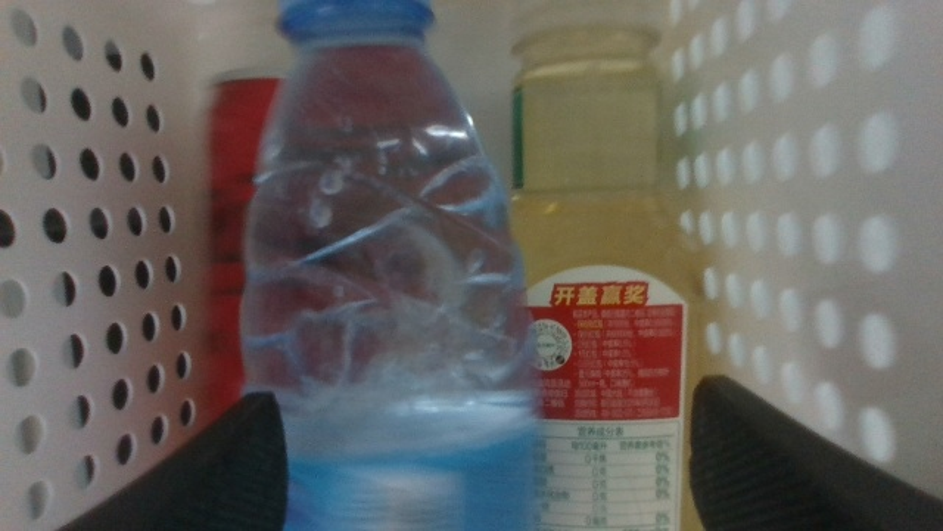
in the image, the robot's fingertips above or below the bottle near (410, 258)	below
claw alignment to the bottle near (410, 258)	2.0 cm to the left and 1.1 cm up
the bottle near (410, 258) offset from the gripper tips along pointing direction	6.4 cm
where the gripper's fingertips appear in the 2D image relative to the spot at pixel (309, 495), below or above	above
